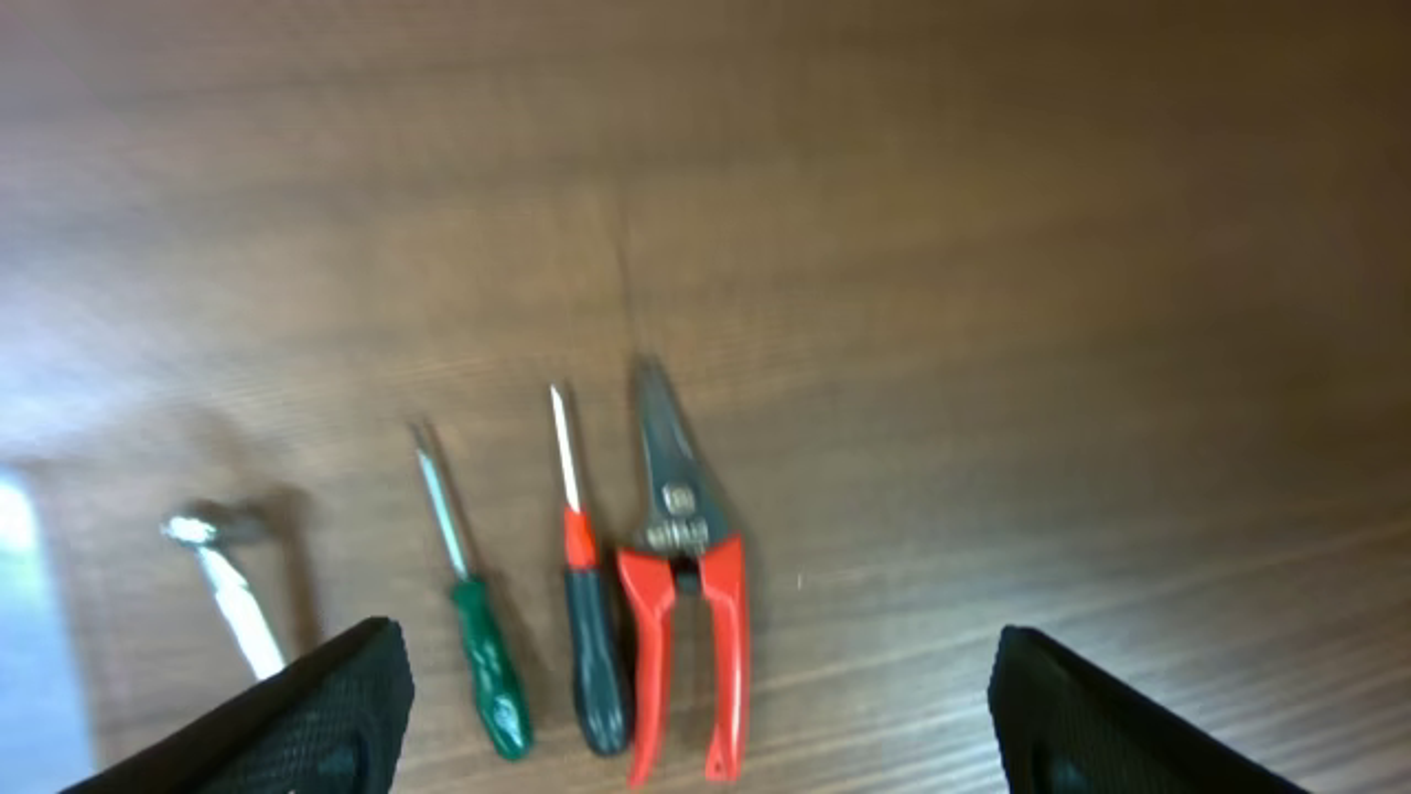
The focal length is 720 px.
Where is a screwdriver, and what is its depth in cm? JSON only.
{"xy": [501, 706], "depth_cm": 27.2}
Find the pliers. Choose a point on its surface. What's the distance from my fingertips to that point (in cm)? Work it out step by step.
Where the fingertips would meet: pixel (697, 657), depth ≈ 9.5 cm
Pliers: pixel (684, 559), depth ≈ 29.2 cm
Ahead = object depth - fingertip depth = 29.2 - 9.5 = 19.7 cm
Right of the fingertips ≈ -0.6 cm
Down from the fingertips ≈ 3.2 cm
Straight-line distance = sqrt(ahead^2 + right^2 + down^2) = sqrt(19.7^2 + (-0.6)^2 + 3.2^2) = 20.0 cm
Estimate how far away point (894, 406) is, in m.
0.317
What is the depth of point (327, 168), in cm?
28.4
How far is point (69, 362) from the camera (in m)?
0.269
